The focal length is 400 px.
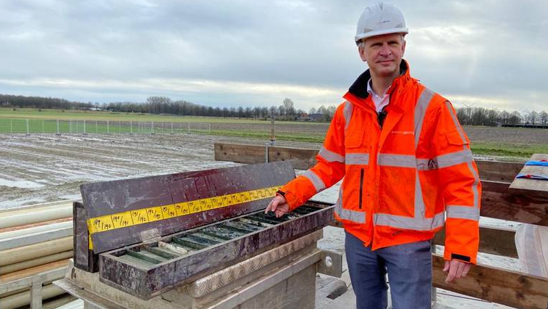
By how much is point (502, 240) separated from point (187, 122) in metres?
75.2

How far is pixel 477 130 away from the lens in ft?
191

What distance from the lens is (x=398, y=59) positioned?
86.3 inches

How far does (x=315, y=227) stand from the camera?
3.16 meters

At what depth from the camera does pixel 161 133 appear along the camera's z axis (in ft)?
138

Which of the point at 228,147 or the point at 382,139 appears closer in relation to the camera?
the point at 382,139

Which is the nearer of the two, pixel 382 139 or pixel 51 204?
pixel 382 139

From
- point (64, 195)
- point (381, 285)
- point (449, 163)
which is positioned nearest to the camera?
point (449, 163)

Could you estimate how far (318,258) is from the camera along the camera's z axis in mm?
3264

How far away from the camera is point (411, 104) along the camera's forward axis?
2.16 m

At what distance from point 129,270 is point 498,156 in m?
26.0

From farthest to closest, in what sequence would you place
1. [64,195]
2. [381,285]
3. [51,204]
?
[64,195] → [51,204] → [381,285]

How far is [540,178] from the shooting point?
2.65 metres

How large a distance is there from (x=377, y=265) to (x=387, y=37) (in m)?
1.31

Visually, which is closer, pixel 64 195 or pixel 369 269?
pixel 369 269

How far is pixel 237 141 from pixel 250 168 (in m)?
28.4

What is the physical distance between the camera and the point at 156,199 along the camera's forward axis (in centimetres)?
260

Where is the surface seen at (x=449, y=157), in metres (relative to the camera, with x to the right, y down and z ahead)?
(0.91, 0.01, 2.04)

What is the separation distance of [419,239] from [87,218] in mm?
1853

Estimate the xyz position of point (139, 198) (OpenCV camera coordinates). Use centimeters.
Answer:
(-85, 28, 251)

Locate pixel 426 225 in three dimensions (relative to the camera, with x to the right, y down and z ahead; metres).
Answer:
(0.82, 0.38, 2.11)

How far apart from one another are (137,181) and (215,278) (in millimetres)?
798

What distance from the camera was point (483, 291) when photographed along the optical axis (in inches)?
119
